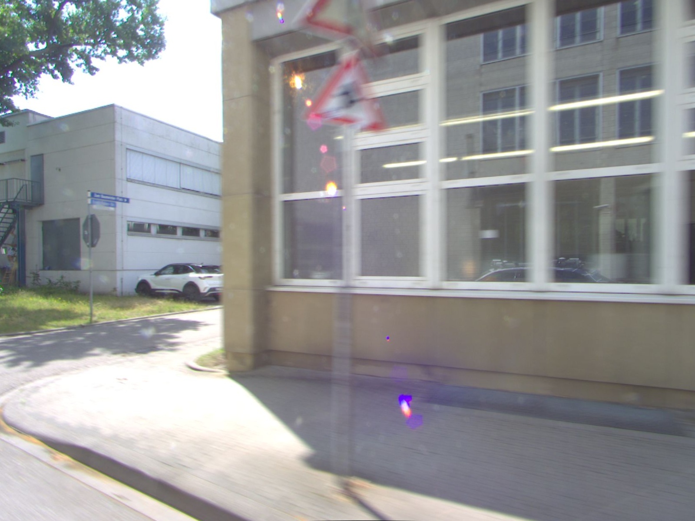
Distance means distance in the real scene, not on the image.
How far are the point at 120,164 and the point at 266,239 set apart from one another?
15632 millimetres

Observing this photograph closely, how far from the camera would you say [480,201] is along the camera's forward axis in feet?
31.8

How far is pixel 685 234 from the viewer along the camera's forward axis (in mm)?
4021

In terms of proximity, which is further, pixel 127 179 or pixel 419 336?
pixel 127 179

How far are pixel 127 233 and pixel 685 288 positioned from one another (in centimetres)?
1955

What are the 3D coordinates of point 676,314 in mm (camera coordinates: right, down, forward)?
(3099, 484, 3909)

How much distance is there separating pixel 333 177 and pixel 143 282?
506 inches

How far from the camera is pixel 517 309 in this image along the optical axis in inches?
179

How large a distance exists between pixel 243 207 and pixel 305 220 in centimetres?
109

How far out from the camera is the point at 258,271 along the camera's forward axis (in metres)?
5.77

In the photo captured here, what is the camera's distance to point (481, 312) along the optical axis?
4.70 metres

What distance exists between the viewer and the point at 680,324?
3.89 m

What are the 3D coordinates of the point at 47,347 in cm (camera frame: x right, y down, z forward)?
(-546, 154, 795)

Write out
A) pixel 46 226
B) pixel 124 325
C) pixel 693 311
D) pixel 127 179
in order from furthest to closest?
pixel 46 226, pixel 127 179, pixel 124 325, pixel 693 311

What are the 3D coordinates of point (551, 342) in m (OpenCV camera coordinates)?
(2.14, 0.82, 4.38)

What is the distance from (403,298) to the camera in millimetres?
5128

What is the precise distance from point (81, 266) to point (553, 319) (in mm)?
21052

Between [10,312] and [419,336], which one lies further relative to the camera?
[10,312]

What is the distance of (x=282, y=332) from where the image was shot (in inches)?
233

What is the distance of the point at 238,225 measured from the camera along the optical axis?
5819mm

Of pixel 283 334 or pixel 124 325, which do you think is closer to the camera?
pixel 283 334

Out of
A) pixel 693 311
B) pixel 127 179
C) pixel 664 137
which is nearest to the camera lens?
pixel 693 311

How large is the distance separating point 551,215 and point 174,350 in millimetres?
6583
